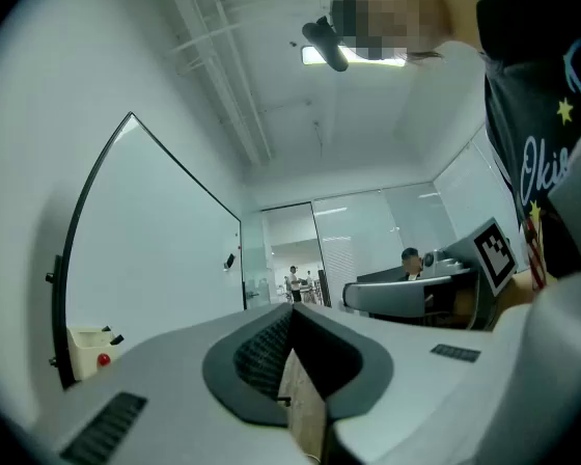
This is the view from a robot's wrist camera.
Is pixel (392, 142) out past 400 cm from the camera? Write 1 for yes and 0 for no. 0
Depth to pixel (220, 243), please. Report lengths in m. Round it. about 1.01 m
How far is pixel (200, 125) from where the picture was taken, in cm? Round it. about 143 cm
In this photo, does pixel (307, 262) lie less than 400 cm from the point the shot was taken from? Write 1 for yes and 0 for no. 1
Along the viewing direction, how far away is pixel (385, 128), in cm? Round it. about 241 cm
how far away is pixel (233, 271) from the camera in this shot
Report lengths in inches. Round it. about 45 in
